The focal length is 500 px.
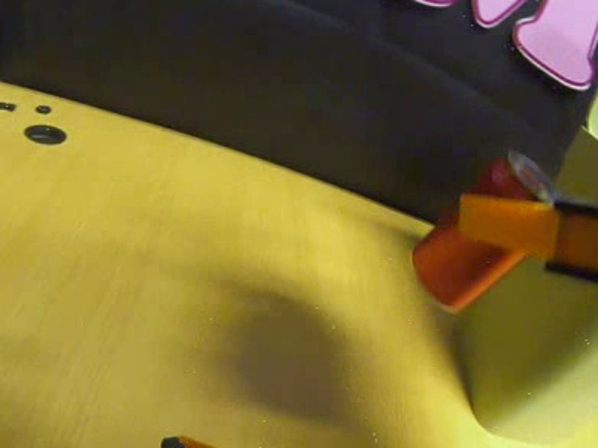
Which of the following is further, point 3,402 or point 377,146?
point 377,146

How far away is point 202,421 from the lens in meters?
0.32

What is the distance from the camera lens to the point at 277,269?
0.52m

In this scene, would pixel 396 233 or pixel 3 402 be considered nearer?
pixel 3 402

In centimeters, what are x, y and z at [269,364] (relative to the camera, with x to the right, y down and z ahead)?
(-1.7, 13.0, 40.0)

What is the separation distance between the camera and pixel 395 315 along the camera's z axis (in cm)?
55.6

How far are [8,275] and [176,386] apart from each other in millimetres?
170

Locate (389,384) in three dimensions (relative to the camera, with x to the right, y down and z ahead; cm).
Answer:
(10.2, 16.5, 45.3)

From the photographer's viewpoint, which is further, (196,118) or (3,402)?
(196,118)

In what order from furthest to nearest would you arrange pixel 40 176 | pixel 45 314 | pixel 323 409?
pixel 40 176, pixel 323 409, pixel 45 314

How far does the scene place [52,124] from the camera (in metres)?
0.59

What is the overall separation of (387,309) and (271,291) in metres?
0.16

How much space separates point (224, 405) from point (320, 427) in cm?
8.8

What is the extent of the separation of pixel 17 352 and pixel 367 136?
54.2 cm

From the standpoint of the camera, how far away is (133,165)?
1.896 ft

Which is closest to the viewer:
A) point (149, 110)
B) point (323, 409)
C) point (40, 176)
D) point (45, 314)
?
point (45, 314)

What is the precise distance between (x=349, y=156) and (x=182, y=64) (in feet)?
0.89

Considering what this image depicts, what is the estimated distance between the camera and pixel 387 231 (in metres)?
0.73

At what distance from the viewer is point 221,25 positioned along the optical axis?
0.55 metres

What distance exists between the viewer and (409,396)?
1.485 ft

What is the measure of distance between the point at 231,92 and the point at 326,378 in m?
0.41

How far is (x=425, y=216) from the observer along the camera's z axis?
78.6cm

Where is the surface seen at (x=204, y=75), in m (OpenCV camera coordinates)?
(-0.110, -0.216, 0.605)
